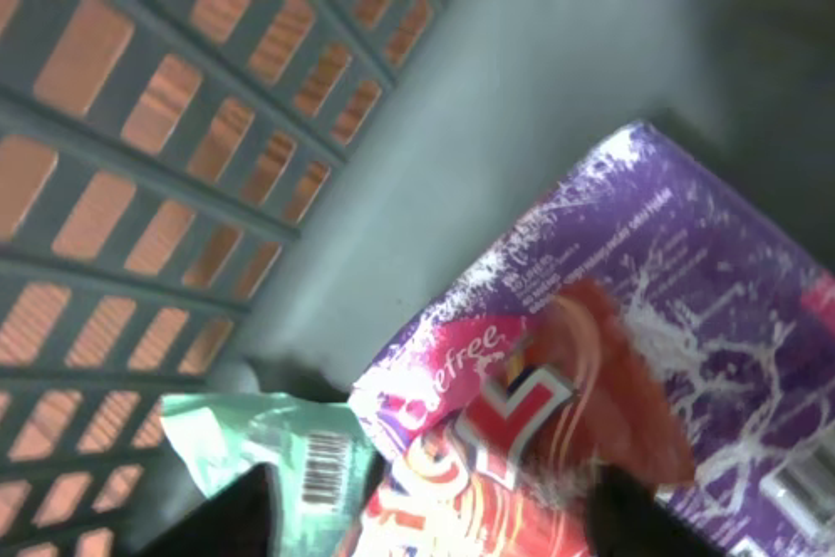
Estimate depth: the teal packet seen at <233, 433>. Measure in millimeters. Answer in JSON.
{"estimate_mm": 187}
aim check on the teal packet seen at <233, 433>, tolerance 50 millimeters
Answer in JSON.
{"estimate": false}
